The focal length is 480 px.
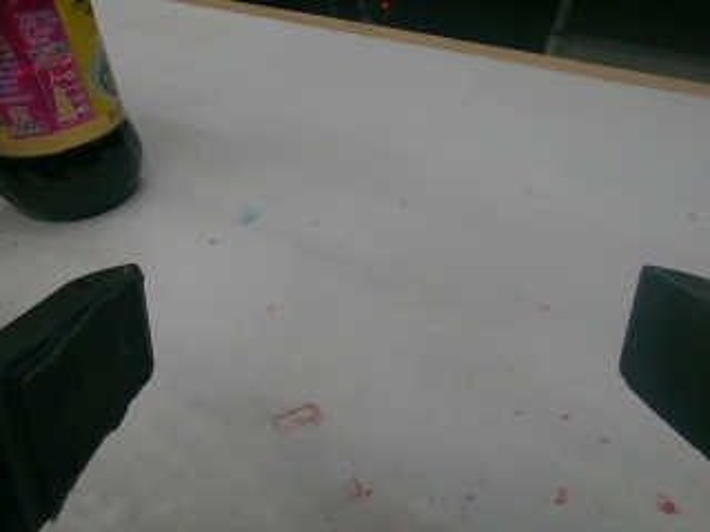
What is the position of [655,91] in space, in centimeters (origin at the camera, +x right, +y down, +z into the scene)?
(22.3, -12.9, 35.9)

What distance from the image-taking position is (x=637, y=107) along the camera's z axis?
33.5 cm

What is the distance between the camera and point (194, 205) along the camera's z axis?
0.23m

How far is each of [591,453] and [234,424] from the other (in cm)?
10.5

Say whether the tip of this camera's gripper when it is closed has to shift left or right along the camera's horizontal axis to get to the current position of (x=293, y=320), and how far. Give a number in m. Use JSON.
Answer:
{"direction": "left", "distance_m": 0.029}

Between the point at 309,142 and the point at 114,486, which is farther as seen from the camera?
the point at 309,142

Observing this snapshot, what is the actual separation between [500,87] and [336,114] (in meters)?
0.13

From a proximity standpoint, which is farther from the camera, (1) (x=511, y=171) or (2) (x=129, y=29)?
(2) (x=129, y=29)

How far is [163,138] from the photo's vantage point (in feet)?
0.90

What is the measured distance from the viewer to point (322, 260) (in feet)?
0.66

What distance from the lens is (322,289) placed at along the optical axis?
0.19 metres

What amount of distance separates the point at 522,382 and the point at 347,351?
59mm

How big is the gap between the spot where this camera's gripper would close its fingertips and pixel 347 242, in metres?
0.10

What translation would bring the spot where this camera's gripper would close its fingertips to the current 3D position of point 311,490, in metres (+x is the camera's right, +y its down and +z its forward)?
(-0.018, 0.054, 0.017)

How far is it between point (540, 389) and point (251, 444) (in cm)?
9.3

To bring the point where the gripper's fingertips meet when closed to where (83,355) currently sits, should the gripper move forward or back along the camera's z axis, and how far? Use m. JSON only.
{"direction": "back", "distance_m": 0.047}

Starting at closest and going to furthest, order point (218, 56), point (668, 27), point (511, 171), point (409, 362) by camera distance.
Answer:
point (409, 362) → point (511, 171) → point (218, 56) → point (668, 27)

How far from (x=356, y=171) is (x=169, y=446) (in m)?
0.16

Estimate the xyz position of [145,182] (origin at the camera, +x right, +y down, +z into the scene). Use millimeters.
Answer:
(-106, -42, 240)

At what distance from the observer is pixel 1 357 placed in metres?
0.06

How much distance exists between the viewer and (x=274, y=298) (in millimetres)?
183

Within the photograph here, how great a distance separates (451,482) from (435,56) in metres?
0.35

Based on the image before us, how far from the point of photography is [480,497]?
129 mm

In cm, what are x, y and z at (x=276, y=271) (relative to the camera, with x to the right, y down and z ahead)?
(-3.2, 0.2, 19.5)

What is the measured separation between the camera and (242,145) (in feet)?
0.89

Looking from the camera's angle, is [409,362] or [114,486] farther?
[409,362]

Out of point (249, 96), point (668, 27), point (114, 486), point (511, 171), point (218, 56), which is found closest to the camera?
point (114, 486)
